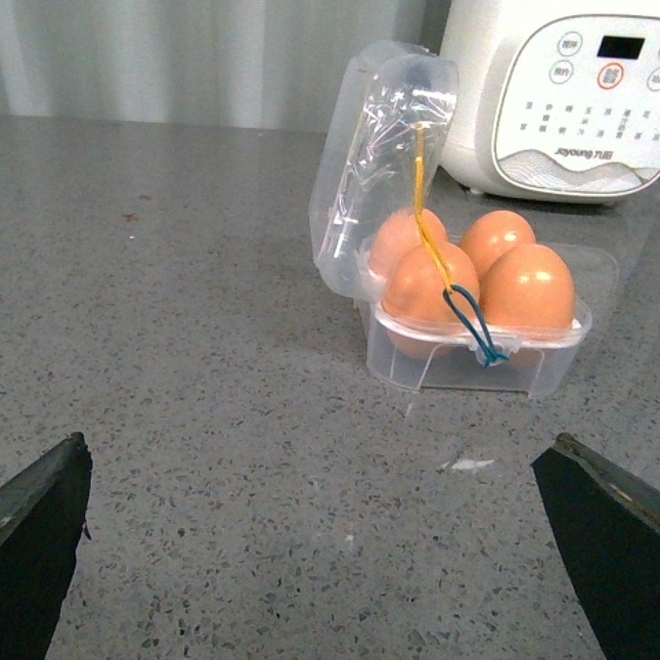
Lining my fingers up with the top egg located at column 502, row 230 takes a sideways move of 11 cm right.
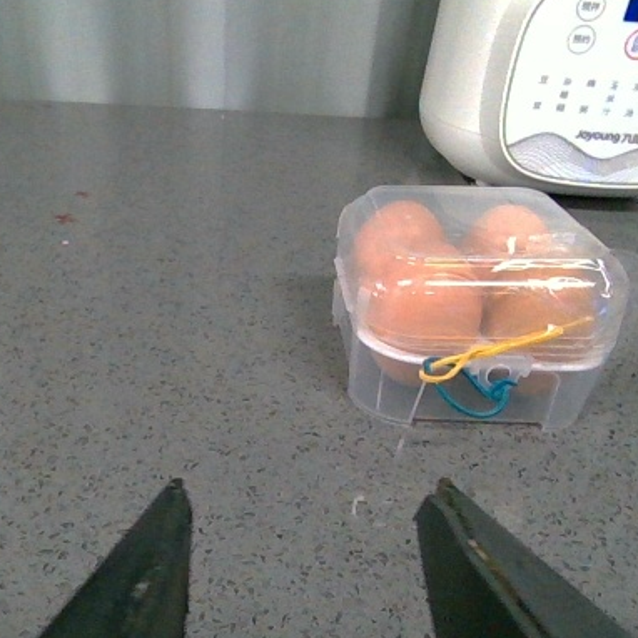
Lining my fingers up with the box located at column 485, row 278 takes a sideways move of 8 cm right.
